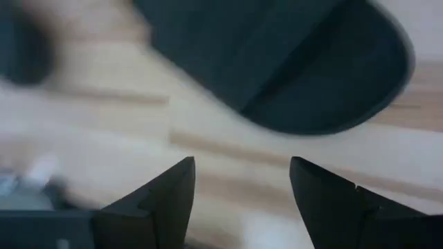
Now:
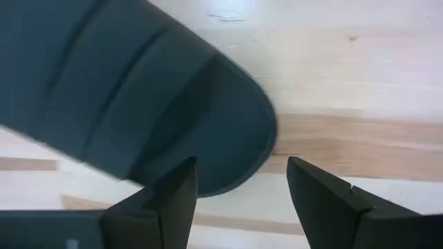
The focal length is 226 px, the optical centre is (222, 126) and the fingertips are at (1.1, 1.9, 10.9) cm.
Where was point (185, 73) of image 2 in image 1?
[318, 11]
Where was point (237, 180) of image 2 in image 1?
[343, 125]
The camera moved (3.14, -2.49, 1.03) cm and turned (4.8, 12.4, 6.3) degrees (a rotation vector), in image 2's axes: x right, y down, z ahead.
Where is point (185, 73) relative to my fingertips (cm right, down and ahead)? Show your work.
Match in image 1: (318, 11)
Lens distortion: small
Corrected for the turn = (318, 11) rotated by (-4.8, -12.4, -6.3) degrees = (251, 33)
Parallax in x = 251 - 185 = 66 px
Pixels from centre = 251 - 222 = 29 px
Depth = (focal length · move right - pixels from centre · move ahead) / parallax = (226 · 3.14 - 29 · 1.03) / 66 = (709.64 - 29.87) / 66 = 679.77 / 66 = 10.3 cm
Right of the camera = (x - centre x) · depth / focal length = (185 - 222) · 10.3 / 226 = -1.7 cm
Down from the camera = (y - centre y) · depth / focal length = (73 - 126) · 10.3 / 226 = -2.4 cm
Offset = (right, down, depth) - fingertips = (-1.7, -2.4, 10.3) - (1.1, 1.9, 10.9) = (-2.8, -4.3, -0.6) cm
If I closed now, would that point be between the fingertips? no
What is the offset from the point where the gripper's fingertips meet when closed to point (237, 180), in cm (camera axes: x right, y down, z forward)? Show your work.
Match in image 1: (343, 125)
Lens distortion: small
Corrected for the turn = (343, 125) rotated by (-4.8, -12.4, -6.3) degrees = (286, 134)
Parallax in x = 286 - 237 = 49 px
Pixels from centre = 286 - 222 = 64 px
Depth = (focal length · move right - pixels from centre · move ahead) / parallax = (226 · 3.14 - 64 · 1.03) / 49 = (709.64 - 65.92) / 49 = 643.72 / 49 = 13.1 cm
Right of the camera = (x - centre x) · depth / focal length = (237 - 222) · 13.1 / 226 = 0.9 cm
Down from the camera = (y - centre y) · depth / focal length = (180 - 126) · 13.1 / 226 = 3.1 cm
Offset = (right, down, depth) - fingertips = (0.9, 3.1, 13.1) - (1.1, 1.9, 10.9) = (-0.2, 1.2, 2.2) cm
If I closed now, would that point be between the fingertips? no
